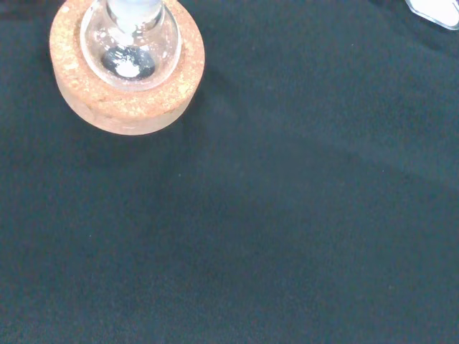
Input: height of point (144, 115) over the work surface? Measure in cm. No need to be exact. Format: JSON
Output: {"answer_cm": 3}
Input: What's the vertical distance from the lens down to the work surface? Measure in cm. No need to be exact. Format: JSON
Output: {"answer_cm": 24}
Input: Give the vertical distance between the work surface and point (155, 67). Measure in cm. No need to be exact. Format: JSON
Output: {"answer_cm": 3}
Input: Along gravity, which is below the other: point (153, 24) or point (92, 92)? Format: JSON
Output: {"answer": "point (92, 92)"}
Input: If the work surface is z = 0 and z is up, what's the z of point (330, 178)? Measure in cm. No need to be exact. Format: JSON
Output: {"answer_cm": 0}
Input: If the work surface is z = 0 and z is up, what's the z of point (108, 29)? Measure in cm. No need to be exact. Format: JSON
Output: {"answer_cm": 5}
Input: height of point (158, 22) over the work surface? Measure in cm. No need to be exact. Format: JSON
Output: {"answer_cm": 6}
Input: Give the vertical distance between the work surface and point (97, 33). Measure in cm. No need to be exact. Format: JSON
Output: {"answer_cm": 4}
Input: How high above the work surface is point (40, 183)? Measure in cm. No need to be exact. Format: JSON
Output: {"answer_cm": 0}
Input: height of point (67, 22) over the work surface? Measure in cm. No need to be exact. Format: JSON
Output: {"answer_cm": 3}
